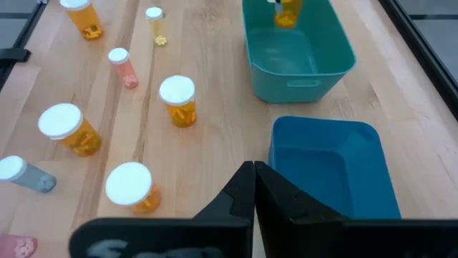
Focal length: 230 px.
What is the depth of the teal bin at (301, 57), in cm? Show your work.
Real size: about 17.1 cm
Opposite edges: (247, 51), (351, 49)
Size in the image = sqrt((351 - 247)^2 + (51 - 49)^2) = 104 px
Distance = focal length * real size / size in the image = 230 * 17.1 / 104 = 37.8 cm
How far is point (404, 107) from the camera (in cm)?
37.5
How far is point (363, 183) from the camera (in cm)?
27.9
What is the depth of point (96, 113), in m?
0.345
